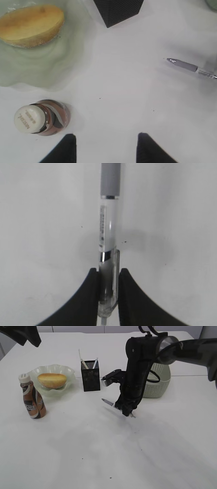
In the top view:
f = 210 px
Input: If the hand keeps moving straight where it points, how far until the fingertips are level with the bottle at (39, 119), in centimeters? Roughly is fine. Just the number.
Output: 11
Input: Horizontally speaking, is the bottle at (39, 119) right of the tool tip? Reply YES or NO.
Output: NO
